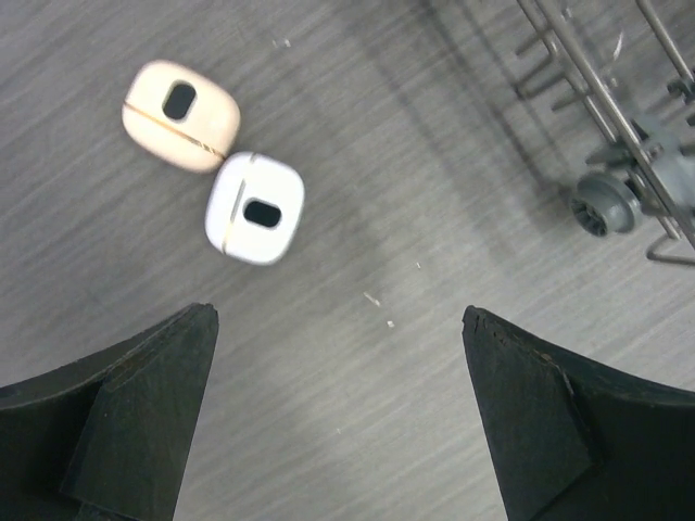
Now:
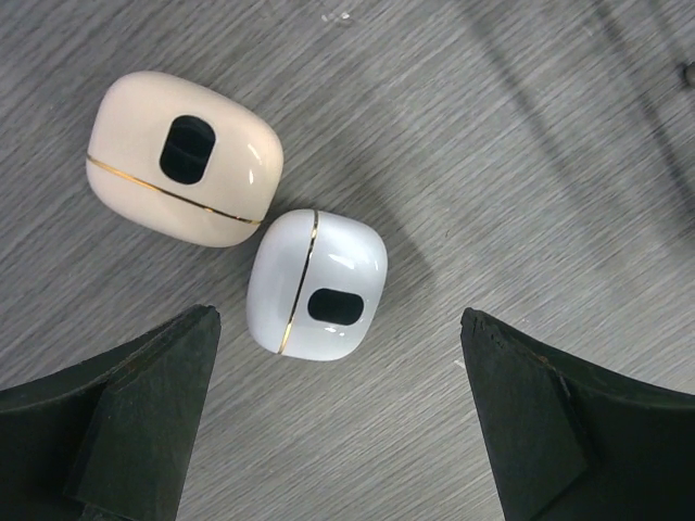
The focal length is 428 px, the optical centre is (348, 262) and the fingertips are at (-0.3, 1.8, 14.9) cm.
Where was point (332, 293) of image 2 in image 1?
[260, 202]
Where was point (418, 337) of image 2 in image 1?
[333, 268]
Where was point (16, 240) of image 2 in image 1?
[73, 163]
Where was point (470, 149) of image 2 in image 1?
[368, 128]
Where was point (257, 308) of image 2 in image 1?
[211, 211]
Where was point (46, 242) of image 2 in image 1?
[90, 167]
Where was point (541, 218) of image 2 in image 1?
[424, 182]
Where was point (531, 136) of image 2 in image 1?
[411, 122]
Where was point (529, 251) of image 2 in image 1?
[417, 206]
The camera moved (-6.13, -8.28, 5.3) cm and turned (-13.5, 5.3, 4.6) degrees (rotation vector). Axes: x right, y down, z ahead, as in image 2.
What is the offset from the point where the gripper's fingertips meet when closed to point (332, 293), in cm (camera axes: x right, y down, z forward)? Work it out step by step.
In image 1: (260, 202)
Lens distortion: small
With the camera's turn undone = (260, 202) rotated by (13.5, -5.3, -4.6) degrees = (201, 100)
Shift in y = 100 - 293 = -193 px
Pixels from centre = 100 - 262 = -162 px
Depth = (focal length * move down - pixels from centre * move ahead) / shift = (428 * (-8.28) - (-162) * 5.3) / (-193) = (-3543.84 - (-858.6)) / (-193) = -2685.24 / (-193) = 13.9 cm
Right of the camera = (x - centre x) * depth / focal length = (332 - 348) * 13.9 / 428 = -0.5 cm
Down from the camera = (y - centre y) * depth / focal length = (293 - 262) * 13.9 / 428 = 1.0 cm
Offset = (right, down, depth) - fingertips = (-0.5, 1.0, 13.9) - (-0.3, 1.8, 14.9) = (-0.2, -0.8, -1.0) cm
If I closed now, would that point be between the fingertips? maybe
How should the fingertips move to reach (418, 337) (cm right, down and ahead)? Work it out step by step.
In image 1: (333, 268)
Lens distortion: small
With the camera's turn undone = (333, 268) rotated by (13.5, -5.3, -4.6) degrees = (289, 168)
Shift in y = 168 - 337 = -169 px
Pixels from centre = 168 - 262 = -94 px
Depth = (focal length * move down - pixels from centre * move ahead) / shift = (428 * (-8.28) - (-94) * 5.3) / (-169) = (-3543.84 - (-498.2)) / (-169) = -3045.64 / (-169) = 18.0 cm
Right of the camera = (x - centre x) * depth / focal length = (418 - 348) * 18.0 / 428 = 2.9 cm
Down from the camera = (y - centre y) * depth / focal length = (337 - 262) * 18.0 / 428 = 3.2 cm
Offset = (right, down, depth) - fingertips = (2.9, 3.2, 18.0) - (-0.3, 1.8, 14.9) = (3.2, 1.4, 3.1) cm
If I closed now, would that point be between the fingertips? no
